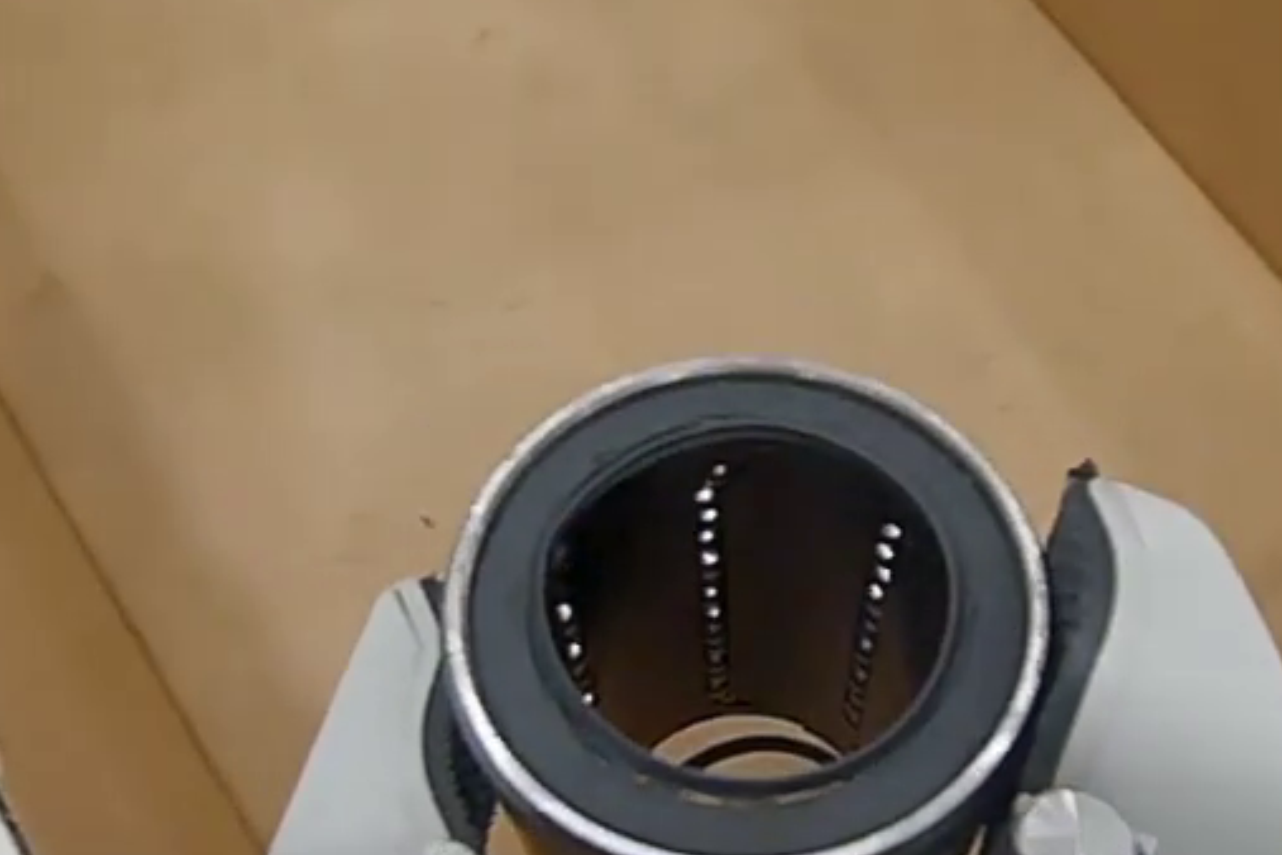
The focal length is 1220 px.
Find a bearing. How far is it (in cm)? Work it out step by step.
Location: (747, 846)
Edge pixels: (520, 828), (1026, 522)
Apparent size = sqrt((1026 - 520)^2 + (828 - 522)^2) = 591 px
Physical size: about 5.1 cm
Distance from the camera = focal length * physical size / apparent size = 1220 * 5.1 / 591 = 10.5 cm
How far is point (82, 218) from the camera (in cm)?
21.5
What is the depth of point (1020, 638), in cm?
10.5
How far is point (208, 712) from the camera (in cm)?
19.3
